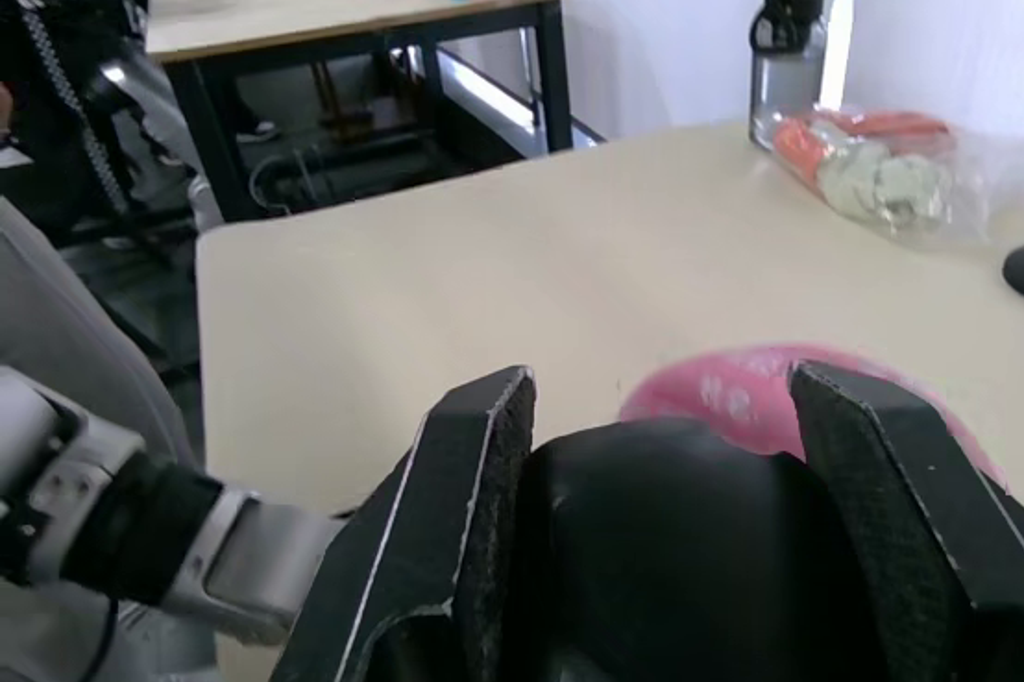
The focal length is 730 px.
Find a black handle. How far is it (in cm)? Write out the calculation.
Location: (675, 614)
Opposite edges: (516, 605), (869, 605)
Size in the image = 869 − 516 = 353 px
Actual size ≈ 3.4 cm
Depth = focal length × actual size / size in the image = 730 × 3.4 / 353 = 7.0 cm
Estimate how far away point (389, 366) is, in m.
0.560
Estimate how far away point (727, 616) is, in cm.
6.6
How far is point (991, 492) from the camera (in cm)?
6.3
